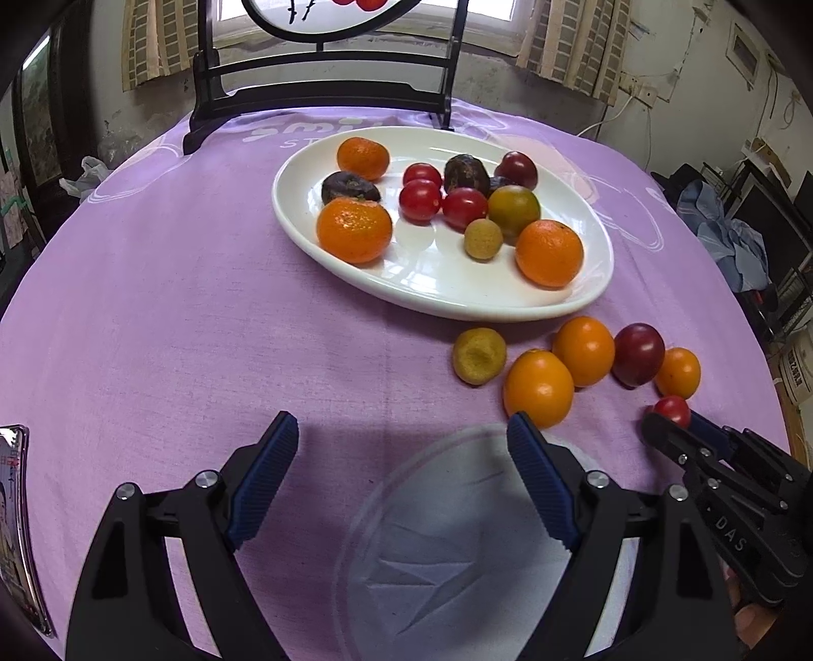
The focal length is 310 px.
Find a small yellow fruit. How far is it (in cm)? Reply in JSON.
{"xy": [479, 355], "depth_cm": 13.6}
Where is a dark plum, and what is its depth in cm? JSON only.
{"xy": [639, 354], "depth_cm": 14.4}
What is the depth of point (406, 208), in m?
0.199
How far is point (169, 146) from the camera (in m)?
0.287
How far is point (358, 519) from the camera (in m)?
0.111
